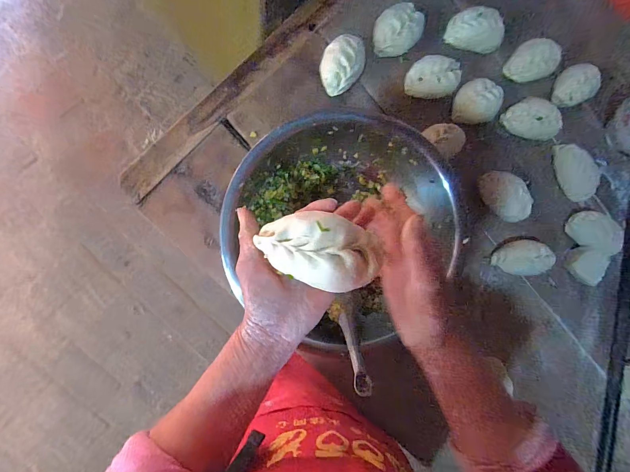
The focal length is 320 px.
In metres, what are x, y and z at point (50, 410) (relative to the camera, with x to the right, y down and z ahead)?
(-0.889, 0.588, 1.058)

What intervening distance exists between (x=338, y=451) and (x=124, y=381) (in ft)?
3.362

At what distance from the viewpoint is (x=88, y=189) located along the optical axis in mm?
1085

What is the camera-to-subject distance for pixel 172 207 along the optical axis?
510 mm

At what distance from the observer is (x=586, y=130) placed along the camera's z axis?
714mm

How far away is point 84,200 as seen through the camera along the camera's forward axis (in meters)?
1.083

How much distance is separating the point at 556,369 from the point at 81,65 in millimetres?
1610

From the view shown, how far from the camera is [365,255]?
26.3cm

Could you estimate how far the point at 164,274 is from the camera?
43.82 inches

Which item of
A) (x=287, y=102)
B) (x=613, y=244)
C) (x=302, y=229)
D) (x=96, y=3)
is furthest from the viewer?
(x=96, y=3)

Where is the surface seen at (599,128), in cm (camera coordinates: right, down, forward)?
(61.4, -23.3, 68.3)

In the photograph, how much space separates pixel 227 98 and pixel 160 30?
0.891 meters

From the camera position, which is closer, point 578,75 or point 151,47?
point 578,75

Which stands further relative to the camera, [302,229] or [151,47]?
[151,47]

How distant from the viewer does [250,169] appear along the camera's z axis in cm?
42.6

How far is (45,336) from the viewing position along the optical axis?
105.5 centimetres

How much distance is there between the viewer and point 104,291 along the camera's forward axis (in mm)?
1087

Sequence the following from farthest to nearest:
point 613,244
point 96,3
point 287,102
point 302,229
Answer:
1. point 96,3
2. point 613,244
3. point 287,102
4. point 302,229

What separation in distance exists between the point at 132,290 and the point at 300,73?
0.949 meters

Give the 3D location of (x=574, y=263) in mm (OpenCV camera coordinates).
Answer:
(499, 52, 606)

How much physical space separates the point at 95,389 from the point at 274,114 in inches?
43.91

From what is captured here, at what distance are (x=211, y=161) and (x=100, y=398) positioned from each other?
102.3 cm

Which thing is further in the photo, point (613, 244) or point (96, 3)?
point (96, 3)
